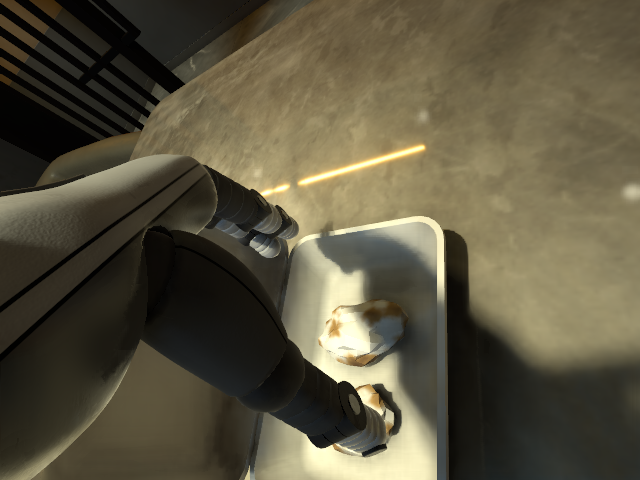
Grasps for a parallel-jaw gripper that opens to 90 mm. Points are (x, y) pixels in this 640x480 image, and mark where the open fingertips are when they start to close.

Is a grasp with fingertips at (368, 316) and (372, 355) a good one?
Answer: No

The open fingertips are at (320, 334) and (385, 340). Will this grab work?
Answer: No

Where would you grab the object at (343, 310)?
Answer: [[363, 293], [370, 385]]

